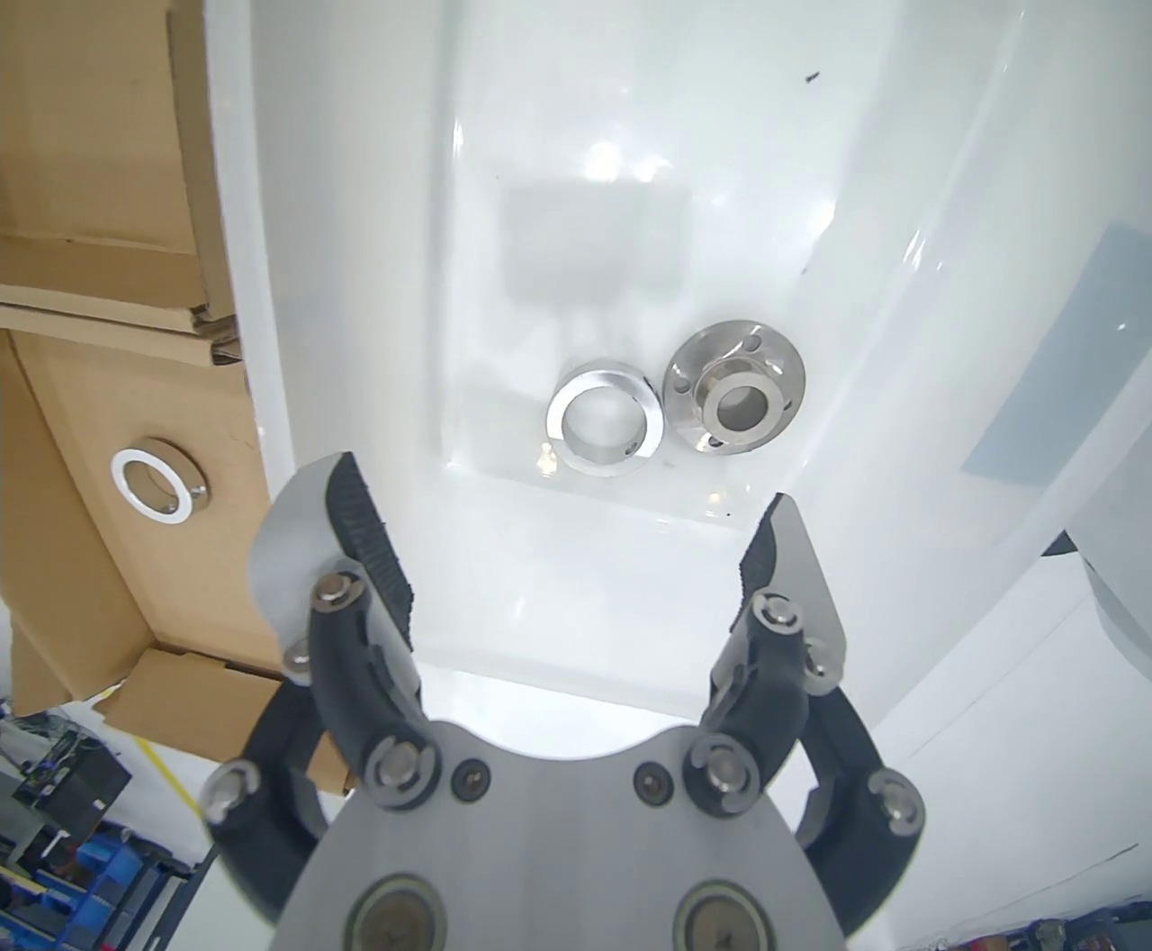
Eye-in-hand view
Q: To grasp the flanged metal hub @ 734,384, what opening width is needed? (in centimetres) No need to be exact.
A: 5 centimetres or so.
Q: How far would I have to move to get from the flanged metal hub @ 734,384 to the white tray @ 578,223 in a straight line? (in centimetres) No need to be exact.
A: About 8 centimetres.
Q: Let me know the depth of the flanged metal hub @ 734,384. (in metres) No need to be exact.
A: I'd estimate 0.16 metres.
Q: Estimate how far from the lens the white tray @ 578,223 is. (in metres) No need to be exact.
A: About 0.16 metres.
